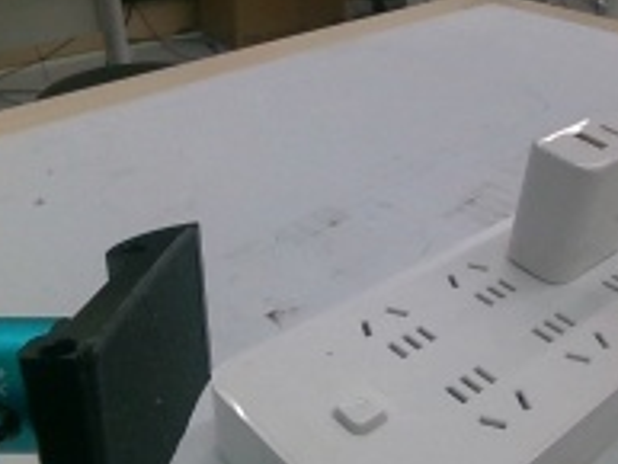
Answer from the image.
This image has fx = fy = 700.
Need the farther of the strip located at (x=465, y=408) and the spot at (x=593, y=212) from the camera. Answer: The spot at (x=593, y=212).
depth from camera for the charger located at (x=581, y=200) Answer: 22.7 cm.
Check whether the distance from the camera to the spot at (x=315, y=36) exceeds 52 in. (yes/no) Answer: No.
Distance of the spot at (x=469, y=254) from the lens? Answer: 26.6 cm.
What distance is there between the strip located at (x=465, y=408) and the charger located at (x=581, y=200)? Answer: 8.2 cm.
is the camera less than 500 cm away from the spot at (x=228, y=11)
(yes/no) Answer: Yes.
